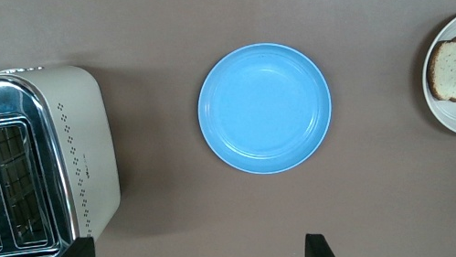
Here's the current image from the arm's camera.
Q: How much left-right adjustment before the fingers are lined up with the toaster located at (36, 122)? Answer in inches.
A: 7 to the left
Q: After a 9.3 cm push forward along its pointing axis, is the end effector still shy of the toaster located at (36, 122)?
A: Yes.
